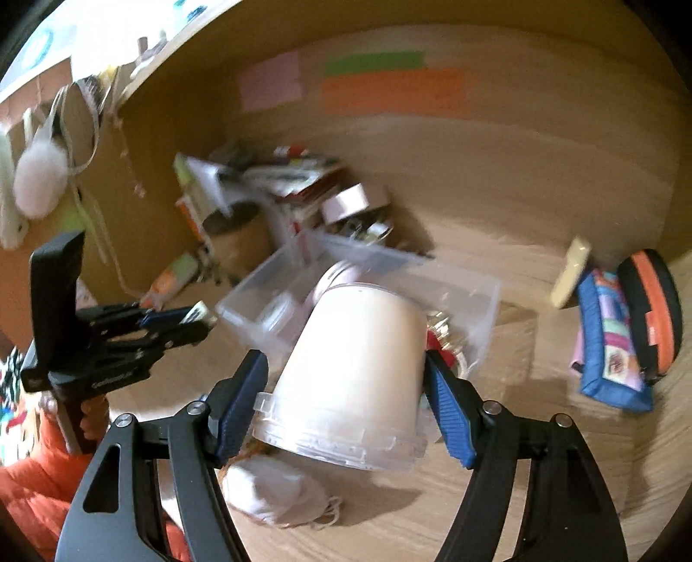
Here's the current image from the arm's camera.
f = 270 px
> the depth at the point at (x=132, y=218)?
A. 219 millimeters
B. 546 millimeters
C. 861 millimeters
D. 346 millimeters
D.
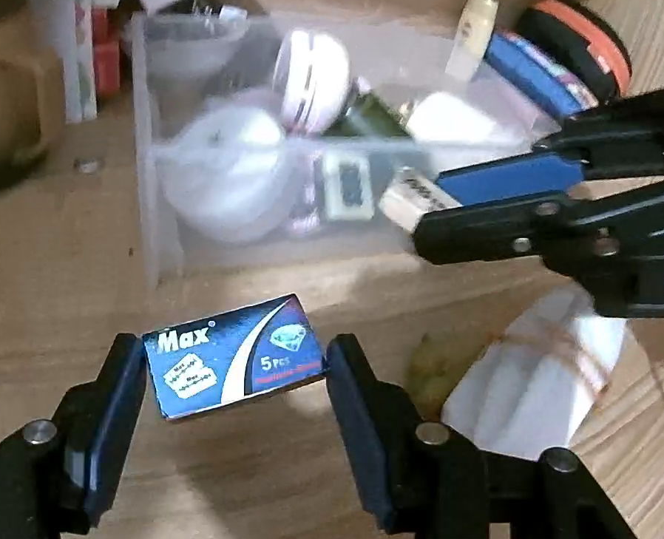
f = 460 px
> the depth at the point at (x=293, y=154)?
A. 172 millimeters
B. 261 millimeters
A.
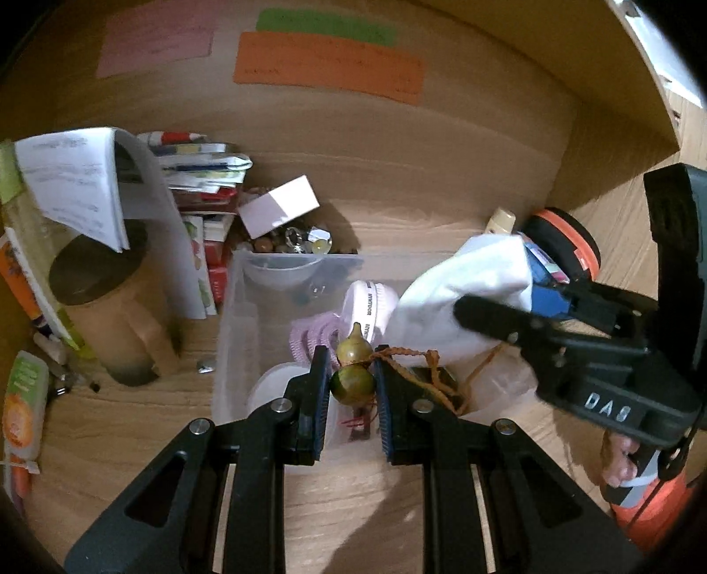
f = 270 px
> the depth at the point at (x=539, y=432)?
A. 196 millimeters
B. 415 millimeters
A.
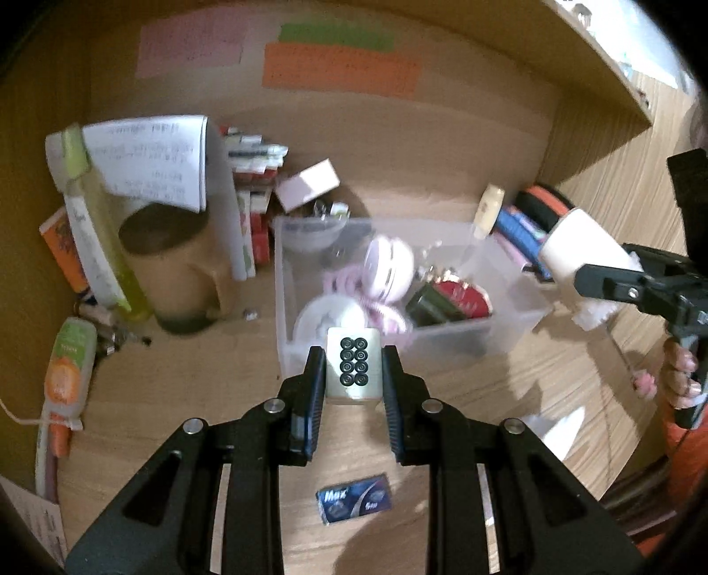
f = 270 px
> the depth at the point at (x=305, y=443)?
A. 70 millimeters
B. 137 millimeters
A.
